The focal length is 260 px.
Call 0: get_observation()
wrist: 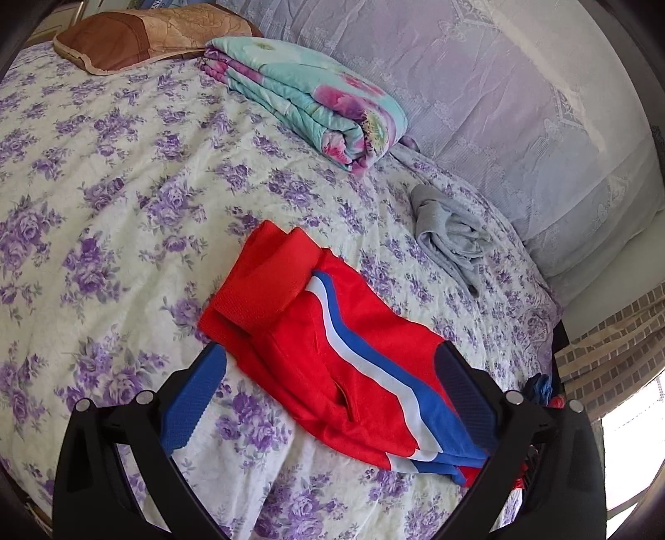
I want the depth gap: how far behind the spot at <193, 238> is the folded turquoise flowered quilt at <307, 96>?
around 18.5 cm
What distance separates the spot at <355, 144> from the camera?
around 39.4 cm
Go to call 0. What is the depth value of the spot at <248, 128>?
around 31.1 cm
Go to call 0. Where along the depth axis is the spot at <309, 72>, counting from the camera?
around 38.1 cm
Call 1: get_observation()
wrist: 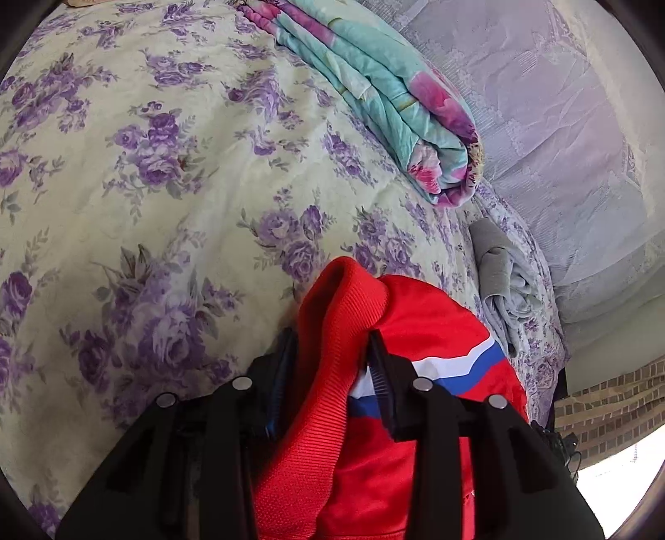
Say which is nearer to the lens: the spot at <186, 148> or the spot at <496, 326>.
the spot at <186, 148>
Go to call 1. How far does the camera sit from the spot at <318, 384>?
around 8.6 cm
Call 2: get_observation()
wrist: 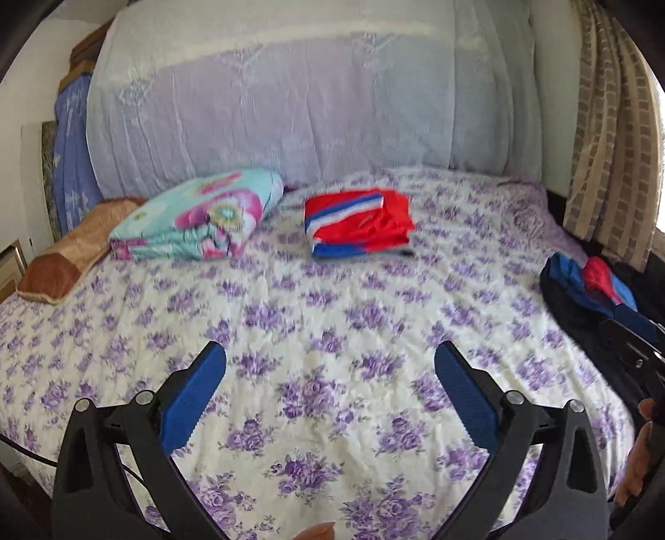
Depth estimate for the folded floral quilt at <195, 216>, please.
around 50.0 cm
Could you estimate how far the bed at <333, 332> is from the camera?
around 36.2 cm
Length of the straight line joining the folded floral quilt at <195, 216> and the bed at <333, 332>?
around 39.2 cm
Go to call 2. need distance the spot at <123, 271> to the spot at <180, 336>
around 34.5 cm
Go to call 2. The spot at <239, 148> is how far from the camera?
around 77.2 cm
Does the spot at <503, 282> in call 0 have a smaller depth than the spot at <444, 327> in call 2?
nope
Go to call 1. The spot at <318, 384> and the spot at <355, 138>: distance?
around 21.6 cm
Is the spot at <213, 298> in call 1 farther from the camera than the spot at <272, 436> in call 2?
nope
